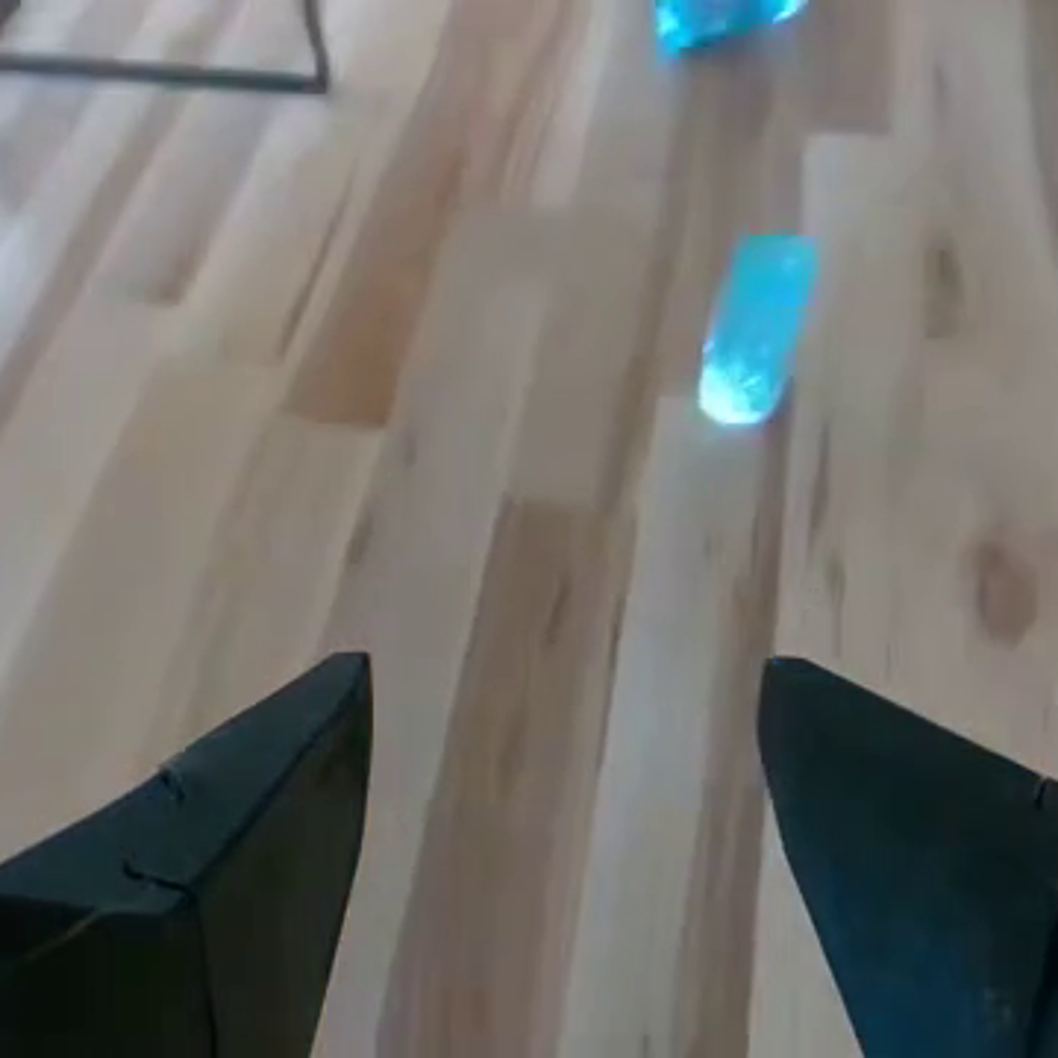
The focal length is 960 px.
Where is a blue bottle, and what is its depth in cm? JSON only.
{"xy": [762, 307], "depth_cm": 27.0}
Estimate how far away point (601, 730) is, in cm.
26.0
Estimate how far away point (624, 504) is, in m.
0.30
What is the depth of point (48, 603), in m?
0.29
